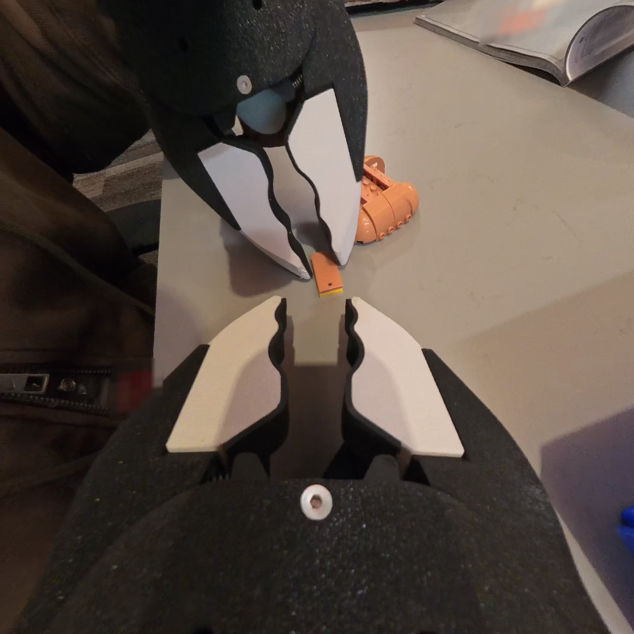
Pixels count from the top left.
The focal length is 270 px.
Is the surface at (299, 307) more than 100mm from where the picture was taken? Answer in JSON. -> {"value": true}
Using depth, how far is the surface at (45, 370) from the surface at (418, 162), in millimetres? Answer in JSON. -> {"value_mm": 292}
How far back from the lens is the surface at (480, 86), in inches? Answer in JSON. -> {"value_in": 9.7}
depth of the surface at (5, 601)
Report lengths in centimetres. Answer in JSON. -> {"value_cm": 11.4}
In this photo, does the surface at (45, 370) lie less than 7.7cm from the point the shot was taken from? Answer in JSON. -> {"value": false}
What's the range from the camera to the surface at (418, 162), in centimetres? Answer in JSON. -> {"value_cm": 22.0}
